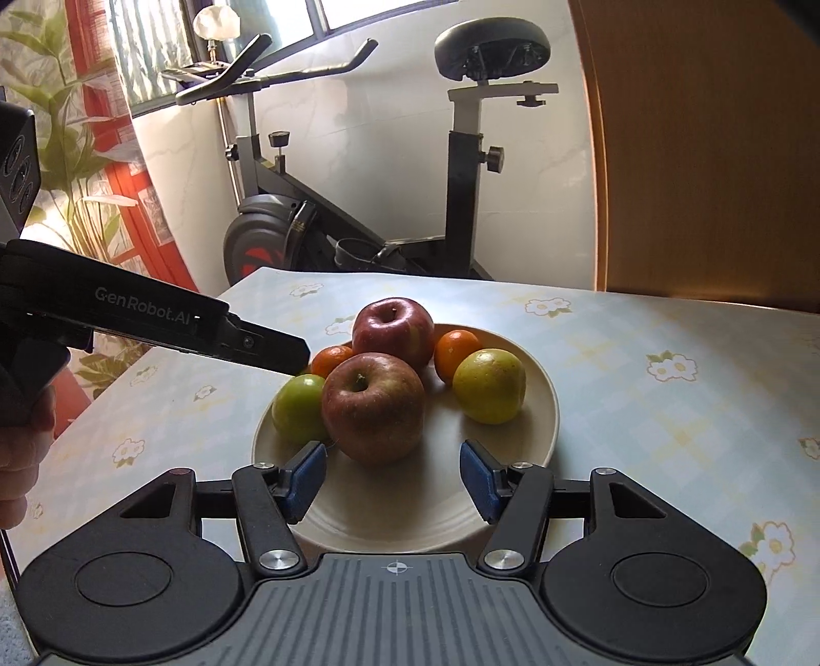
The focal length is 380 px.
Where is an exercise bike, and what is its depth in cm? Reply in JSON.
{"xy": [286, 225], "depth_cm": 92.5}
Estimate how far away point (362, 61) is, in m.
0.76
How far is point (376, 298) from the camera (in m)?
0.43
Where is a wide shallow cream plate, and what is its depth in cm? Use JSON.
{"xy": [411, 505], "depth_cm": 20.5}
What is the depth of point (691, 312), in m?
0.28
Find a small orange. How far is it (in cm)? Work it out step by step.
Position in the image: (454, 345)
Edge pixels: (436, 371), (470, 332)
Apparent span = √((470 − 436)² + (371 − 332)²) = 52 px
Real span ≈ 3.7 cm
Distance = focal length × real span / apparent span = 380 × 3.7 / 52 = 27.0 cm
